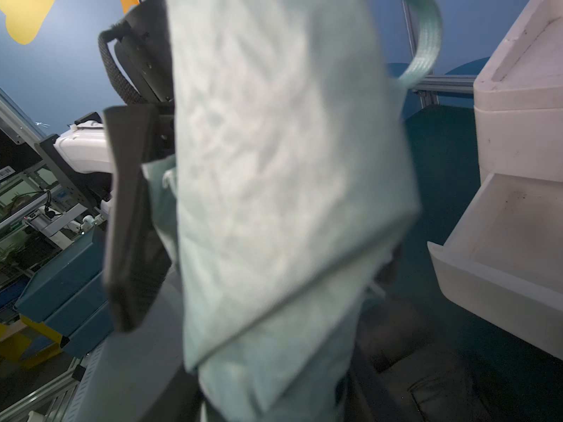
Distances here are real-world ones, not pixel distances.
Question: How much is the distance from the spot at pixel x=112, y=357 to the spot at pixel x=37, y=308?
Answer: 23.7 cm

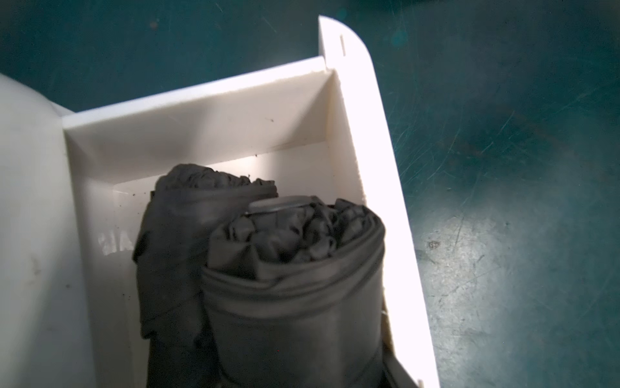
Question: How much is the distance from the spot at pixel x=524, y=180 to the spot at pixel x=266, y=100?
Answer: 17.8 cm

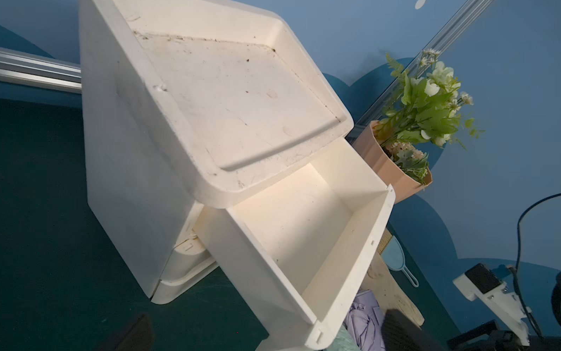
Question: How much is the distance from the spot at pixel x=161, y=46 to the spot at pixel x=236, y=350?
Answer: 36.0 cm

